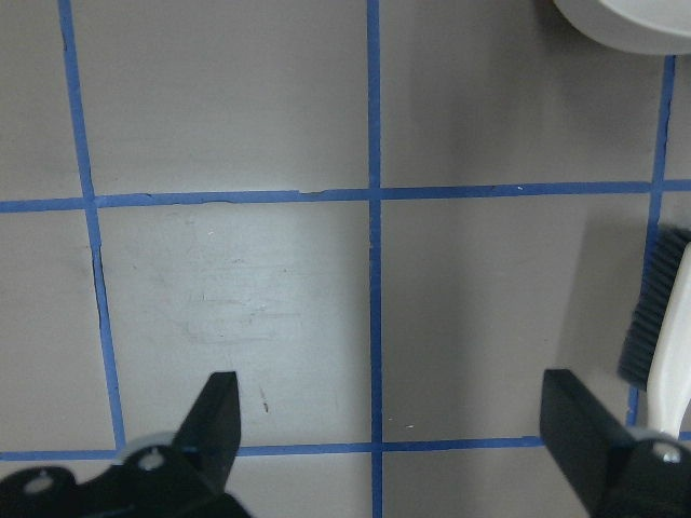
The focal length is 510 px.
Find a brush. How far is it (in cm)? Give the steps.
Pixel: (655, 355)
Edge pixels: (654, 245), (654, 428)
Size in the image = 428 − 245 = 183 px
True size ≈ 15.5 cm
Depth = focal length × true size ÷ size in the image = 510 × 15.5 ÷ 183 = 43.2 cm
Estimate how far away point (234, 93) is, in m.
0.406
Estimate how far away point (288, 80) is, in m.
0.405
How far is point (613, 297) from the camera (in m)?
0.447
